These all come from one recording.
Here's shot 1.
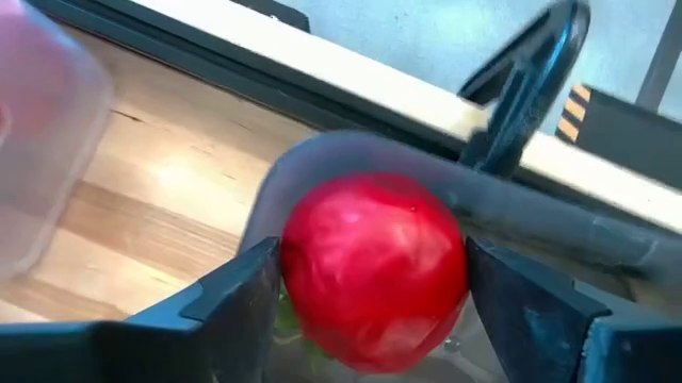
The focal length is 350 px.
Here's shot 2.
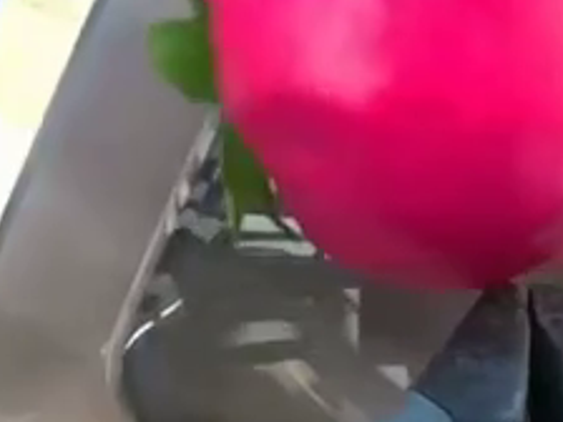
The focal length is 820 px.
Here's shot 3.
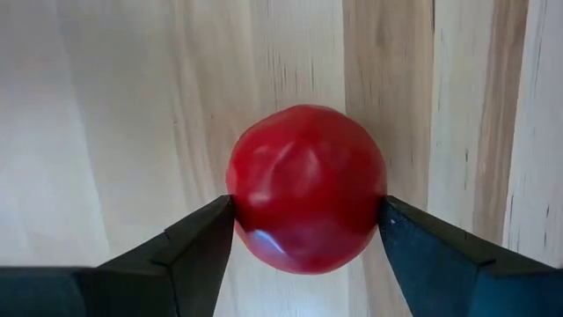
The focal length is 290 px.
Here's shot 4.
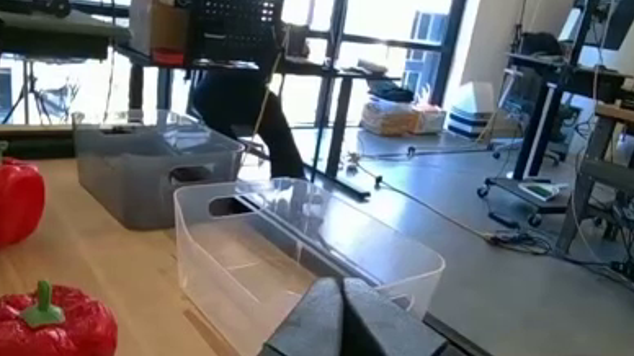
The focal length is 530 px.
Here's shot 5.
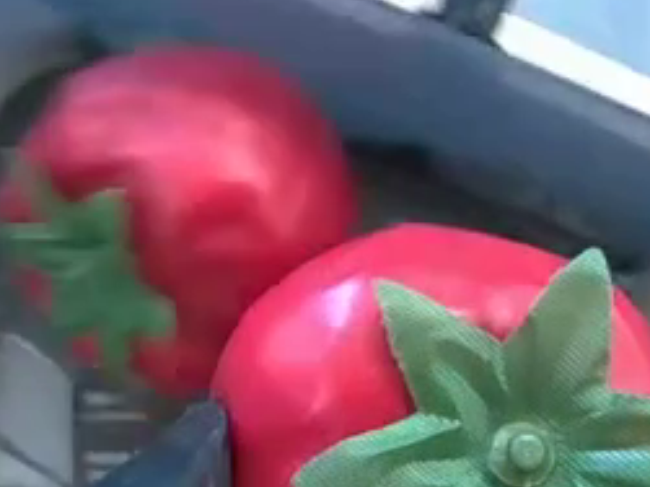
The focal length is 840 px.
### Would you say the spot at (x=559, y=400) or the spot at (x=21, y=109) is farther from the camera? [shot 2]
The spot at (x=21, y=109) is further away.

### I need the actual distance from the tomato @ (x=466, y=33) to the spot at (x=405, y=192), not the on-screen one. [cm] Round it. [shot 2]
My estimate is 2 cm.

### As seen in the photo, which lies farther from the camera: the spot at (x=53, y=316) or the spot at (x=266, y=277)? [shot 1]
That would be the spot at (x=53, y=316).

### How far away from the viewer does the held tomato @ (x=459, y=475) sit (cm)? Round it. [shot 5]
I'd estimate 9 cm.

